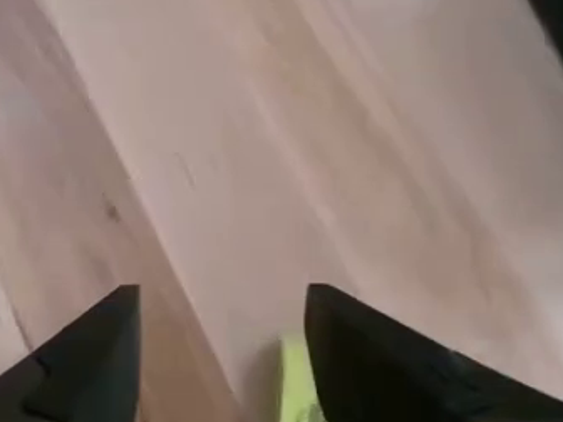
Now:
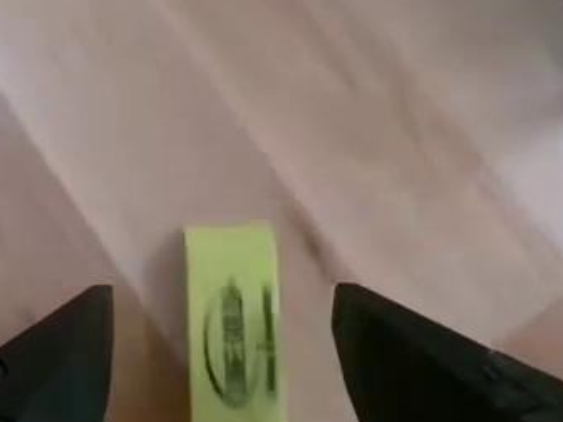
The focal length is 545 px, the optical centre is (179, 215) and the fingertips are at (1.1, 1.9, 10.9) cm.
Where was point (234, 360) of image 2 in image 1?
out of view
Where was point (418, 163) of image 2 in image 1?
[482, 304]
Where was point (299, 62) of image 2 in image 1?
[391, 206]
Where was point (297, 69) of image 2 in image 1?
[389, 211]
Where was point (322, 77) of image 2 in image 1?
[410, 221]
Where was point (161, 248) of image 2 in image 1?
[259, 355]
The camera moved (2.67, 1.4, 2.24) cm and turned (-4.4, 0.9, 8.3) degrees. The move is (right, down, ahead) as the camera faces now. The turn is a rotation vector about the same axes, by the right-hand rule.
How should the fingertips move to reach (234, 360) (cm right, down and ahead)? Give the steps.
In image 1: out of view, so can't triangulate
Depth ≈ 11.5 cm
Right of the camera = (x − centre x) × depth ÷ focal length = (234 − 179) × 11.5 ÷ 545 = 1.2 cm
Down from the camera = (y − centre y) × depth ÷ focal length = (360 − 215) × 11.5 ÷ 545 = 3.1 cm
From the fingertips = (right, down, depth) − fingertips = (1.2, 3.1, 11.5) − (1.1, 1.9, 10.9) = (0.1, 1.2, 0.6) cm
Is that point where the fingertips would close? maybe
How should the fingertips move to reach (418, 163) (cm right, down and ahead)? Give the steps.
In image 1: (482, 304)
Lens distortion: small
With the camera's turn undone = (482, 304) rotated by (4.4, -0.9, -8.3) degrees = (476, 218)
Parallax in x = 476 − 418 = 58 px
Pixels from centre = 476 − 179 = 297 px
Depth = (focal length × move right − pixels from centre × move ahead) ÷ parallax = (545 × 2.67 − 297 × 2.24) ÷ 58 = (1455.15 − 665.28) ÷ 58 = 789.87 ÷ 58 = 13.6 cm
Right of the camera = (x − centre x) × depth ÷ focal length = (418 − 179) × 13.6 ÷ 545 = 6.0 cm
Down from the camera = (y − centre y) × depth ÷ focal length = (163 − 215) × 13.6 ÷ 545 = -1.3 cm
From the fingertips = (right, down, depth) − fingertips = (6.0, -1.3, 13.6) − (1.1, 1.9, 10.9) = (4.9, -3.2, 2.7) cm
Is that point where the fingertips would close? no
